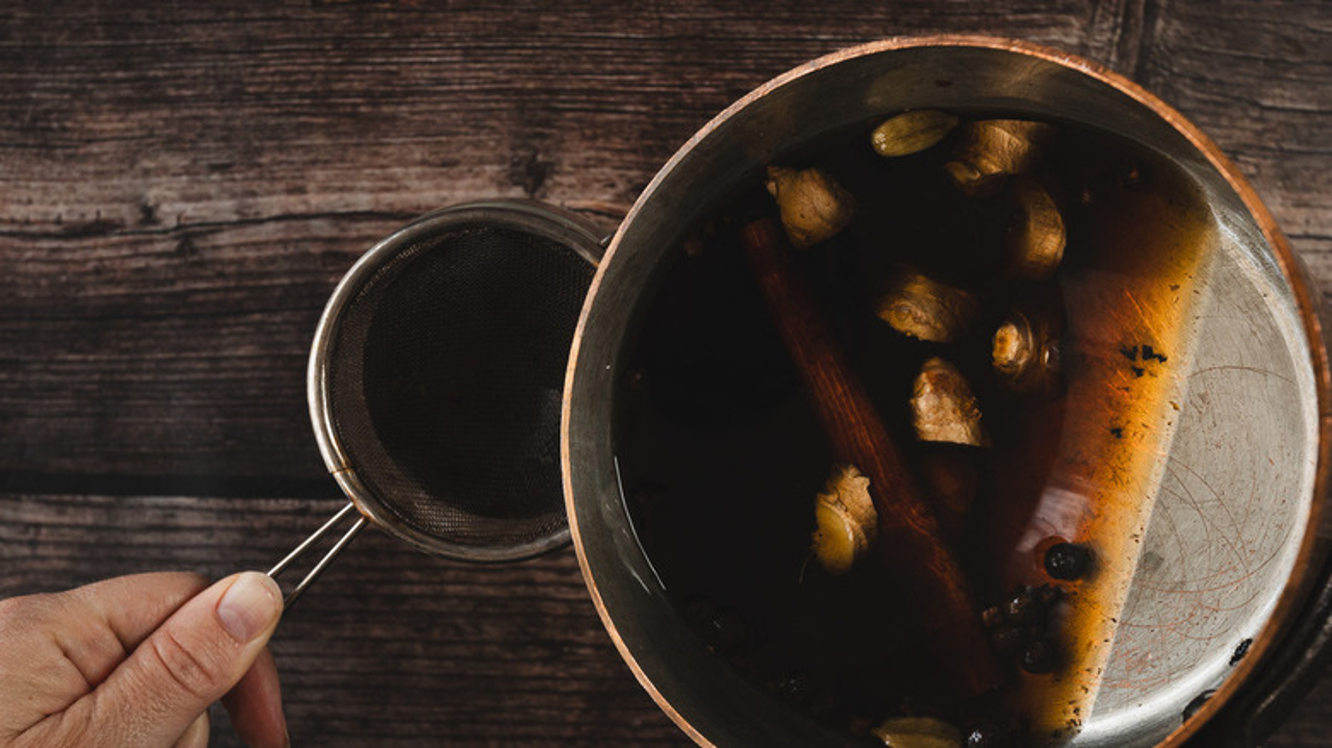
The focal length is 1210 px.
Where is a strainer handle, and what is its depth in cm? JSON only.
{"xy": [321, 561], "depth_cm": 25.4}
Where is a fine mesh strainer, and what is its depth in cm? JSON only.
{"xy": [453, 383], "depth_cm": 28.4}
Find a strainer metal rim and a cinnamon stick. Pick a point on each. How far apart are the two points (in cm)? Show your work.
Strainer metal rim: pixel (347, 292), depth ≈ 27.2 cm
Cinnamon stick: pixel (880, 465), depth ≈ 25.0 cm
Offset in the image plane ≈ 12.1 cm
Depth offset = 27.2 − 25.0 = 2.2 cm
Straight-line distance = √(offset in the image plane² + depth offset²) = √(12.1² + 2.2²) = 12.3 cm
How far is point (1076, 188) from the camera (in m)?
0.246
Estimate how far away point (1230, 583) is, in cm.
22.9
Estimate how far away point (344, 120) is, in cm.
29.8
